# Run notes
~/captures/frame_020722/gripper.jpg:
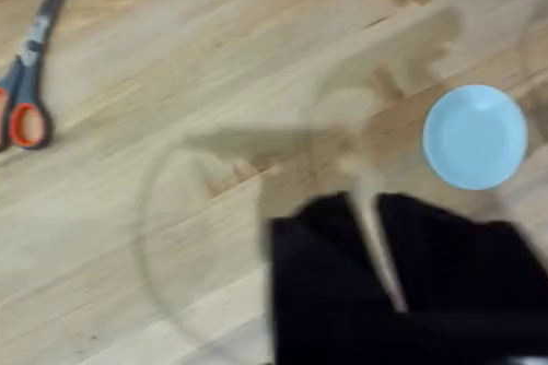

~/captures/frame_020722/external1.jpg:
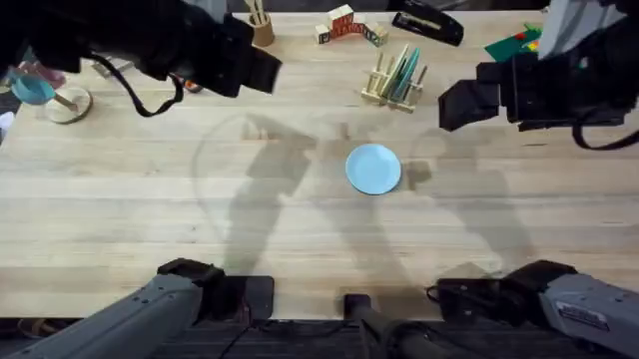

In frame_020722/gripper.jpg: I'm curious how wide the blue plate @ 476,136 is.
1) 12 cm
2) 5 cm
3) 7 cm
1
